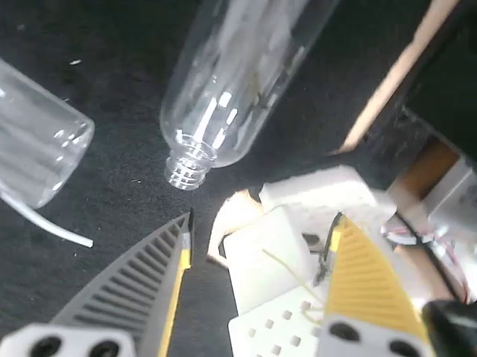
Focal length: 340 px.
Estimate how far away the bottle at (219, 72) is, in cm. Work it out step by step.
Actual size: about 5.1 cm
Endpoints: (183, 50), (275, 105)
Size in pixels = sqrt((275 - 183)^2 + (105 - 50)^2) = 107 px
Distance = focal length * actual size / size in pixels = 340 * 5.1 / 107 = 16.2 cm
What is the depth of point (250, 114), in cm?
16.6
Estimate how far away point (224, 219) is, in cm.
21.5
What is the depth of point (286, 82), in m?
0.164
